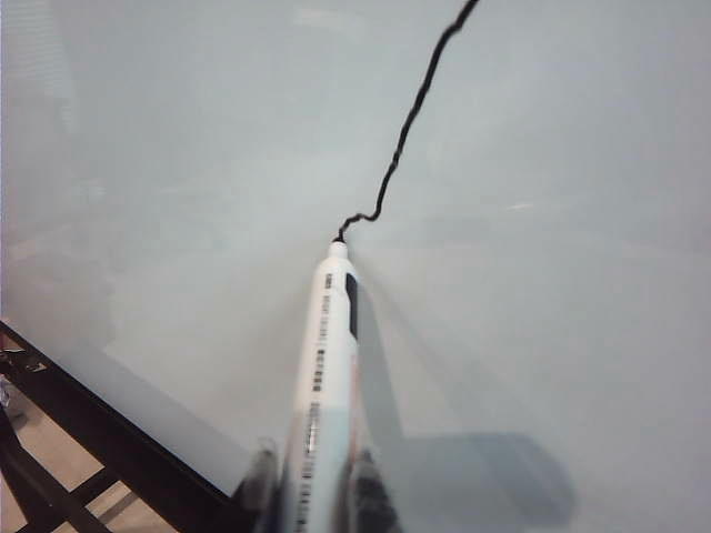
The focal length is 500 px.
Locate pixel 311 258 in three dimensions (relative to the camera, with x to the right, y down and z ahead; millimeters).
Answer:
(-21, -3, 209)

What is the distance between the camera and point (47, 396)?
0.475 m

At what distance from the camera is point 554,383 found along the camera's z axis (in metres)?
0.160

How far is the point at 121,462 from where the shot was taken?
0.418m

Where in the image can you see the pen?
(324, 379)

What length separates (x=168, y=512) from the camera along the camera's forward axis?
0.381 m

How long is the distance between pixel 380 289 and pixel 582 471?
91mm

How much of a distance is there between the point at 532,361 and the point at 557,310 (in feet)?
0.069

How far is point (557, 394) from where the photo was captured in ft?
0.529

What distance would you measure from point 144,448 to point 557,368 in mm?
385

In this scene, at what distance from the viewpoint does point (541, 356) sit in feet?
0.523

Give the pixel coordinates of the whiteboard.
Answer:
[168, 167]

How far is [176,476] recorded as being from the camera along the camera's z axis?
40.6 centimetres

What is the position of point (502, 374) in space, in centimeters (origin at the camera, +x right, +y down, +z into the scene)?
(4.8, 3.7, 17.1)

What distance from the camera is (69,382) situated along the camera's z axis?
48.8cm
